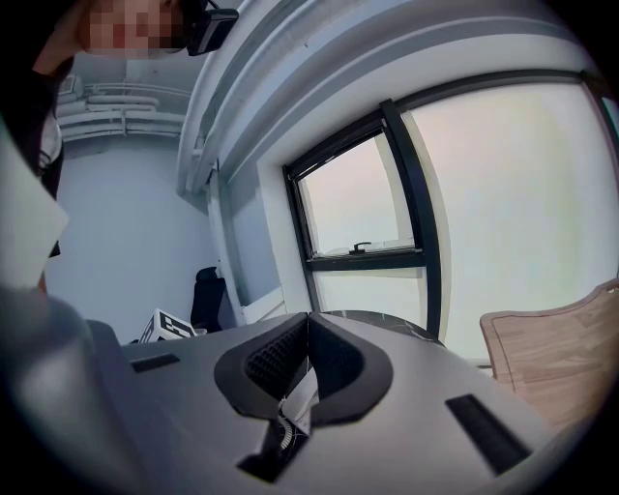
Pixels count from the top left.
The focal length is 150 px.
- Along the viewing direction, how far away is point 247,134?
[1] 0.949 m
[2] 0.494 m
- 1
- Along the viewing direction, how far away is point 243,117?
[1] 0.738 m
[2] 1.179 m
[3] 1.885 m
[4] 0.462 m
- 1
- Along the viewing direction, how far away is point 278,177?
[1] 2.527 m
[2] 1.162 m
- 2
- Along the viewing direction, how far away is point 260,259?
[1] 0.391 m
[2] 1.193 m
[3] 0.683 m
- 2
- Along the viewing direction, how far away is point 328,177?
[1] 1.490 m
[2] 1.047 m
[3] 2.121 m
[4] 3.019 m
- 2
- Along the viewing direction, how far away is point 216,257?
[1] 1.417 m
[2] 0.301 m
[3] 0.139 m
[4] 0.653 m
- 1
